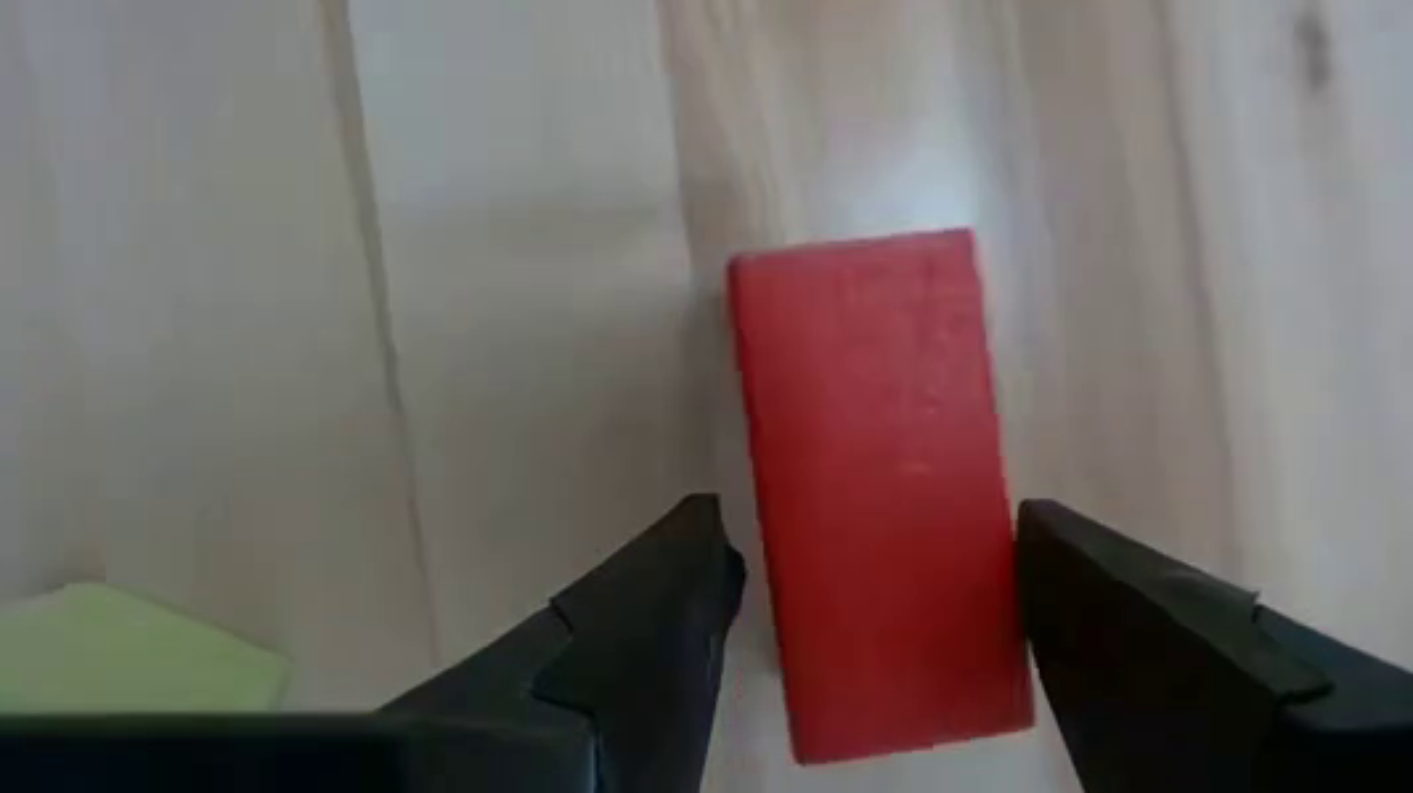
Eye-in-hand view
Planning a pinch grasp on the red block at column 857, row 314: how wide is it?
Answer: Maybe 2.8 centimeters.
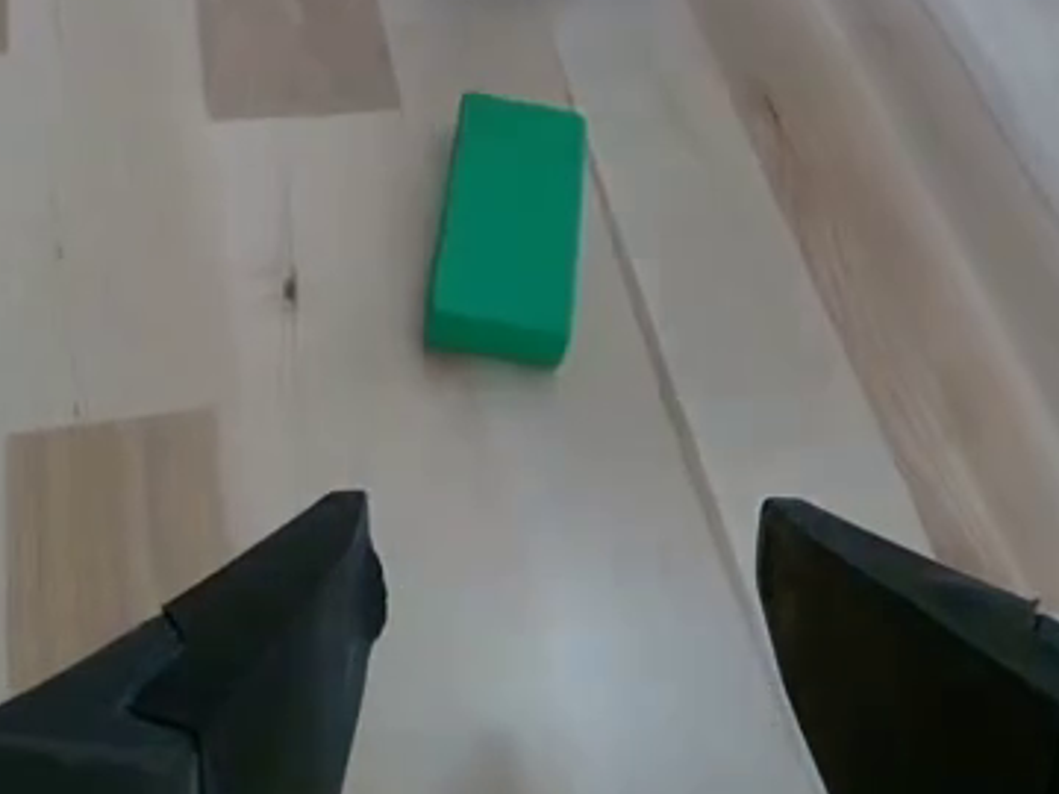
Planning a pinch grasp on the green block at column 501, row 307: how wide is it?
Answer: Maybe 2.9 centimeters.
